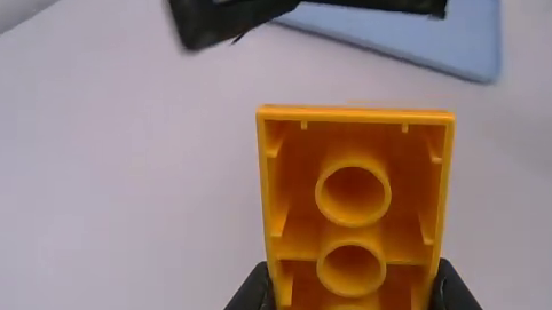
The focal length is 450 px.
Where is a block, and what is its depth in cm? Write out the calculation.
Position in the image: (354, 240)
Edge pixels: (265, 249), (438, 254)
Size in the image = sqrt((438 - 265)^2 + (254 - 249)^2) = 173 px
Actual size ≈ 3.1 cm
Depth = focal length * actual size / size in the image = 450 * 3.1 / 173 = 8.1 cm
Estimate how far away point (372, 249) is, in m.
0.080
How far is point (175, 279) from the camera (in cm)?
29.6
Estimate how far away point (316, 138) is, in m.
0.080
